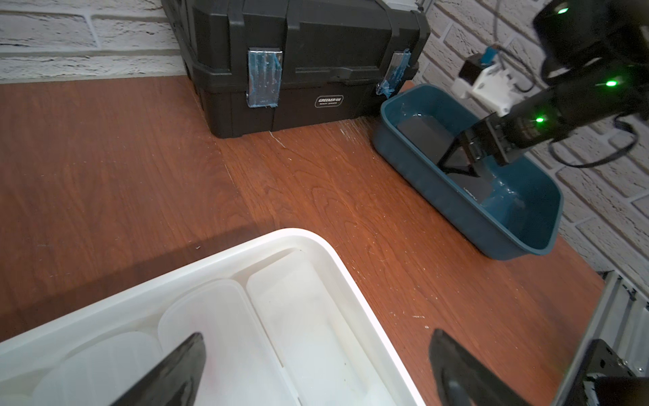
From the camera, how far is point (189, 109) (centimetres)? No need to be exact. Answer in JSON. -> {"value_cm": 39}
From the camera, how far is point (250, 213) (centimetres)? No need to be exact. Answer in JSON. -> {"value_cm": 32}
From the camera, how far is point (439, 231) (centimetres)? No need to be exact. Answer in JSON. -> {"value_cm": 40}
From the camera, how far is point (317, 122) (centimetres)? No need to be exact. Answer in JSON. -> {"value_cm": 45}
From the camera, how far is point (184, 119) (centimetres)? No need to be exact. Answer in JSON. -> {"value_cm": 37}
From the camera, how far is point (414, 334) (centimetres)? No need to be exact. Answer in JSON. -> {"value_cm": 30}
What's the range from the camera to point (219, 256) (centimetres)? No need to be exact. Answer in JSON. -> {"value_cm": 21}
